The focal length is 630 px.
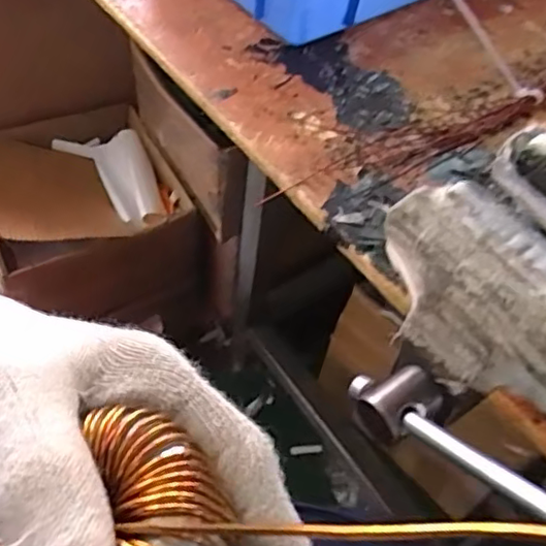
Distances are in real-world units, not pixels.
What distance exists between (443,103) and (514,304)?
0.290 metres

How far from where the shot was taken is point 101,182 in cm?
104.4

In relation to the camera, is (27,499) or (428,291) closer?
(27,499)

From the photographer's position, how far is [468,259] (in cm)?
26.0

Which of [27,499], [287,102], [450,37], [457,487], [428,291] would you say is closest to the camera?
[27,499]

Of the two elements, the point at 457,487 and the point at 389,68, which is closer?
the point at 389,68

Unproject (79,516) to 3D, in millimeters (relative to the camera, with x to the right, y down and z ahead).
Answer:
(-50, 61, 165)

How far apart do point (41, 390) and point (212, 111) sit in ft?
1.113

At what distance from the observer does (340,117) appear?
48.3cm

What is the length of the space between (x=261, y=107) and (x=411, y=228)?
0.254 m

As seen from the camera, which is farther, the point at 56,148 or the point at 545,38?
the point at 56,148

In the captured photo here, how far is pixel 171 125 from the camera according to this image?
35.36 inches

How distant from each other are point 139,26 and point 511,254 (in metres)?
0.415

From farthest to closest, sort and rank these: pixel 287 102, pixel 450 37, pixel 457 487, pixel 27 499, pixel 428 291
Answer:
pixel 457 487 > pixel 450 37 > pixel 287 102 > pixel 428 291 > pixel 27 499

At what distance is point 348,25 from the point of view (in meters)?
0.545

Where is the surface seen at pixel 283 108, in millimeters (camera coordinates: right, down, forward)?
(7, -131, 491)

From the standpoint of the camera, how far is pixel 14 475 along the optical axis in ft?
0.551

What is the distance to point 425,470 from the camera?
3.396ft

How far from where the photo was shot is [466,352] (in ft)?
0.852

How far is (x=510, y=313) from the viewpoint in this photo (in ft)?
0.819

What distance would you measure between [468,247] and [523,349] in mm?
43

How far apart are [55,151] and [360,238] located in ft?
2.734

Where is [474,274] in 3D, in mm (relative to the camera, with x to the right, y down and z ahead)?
(76, -1, 258)
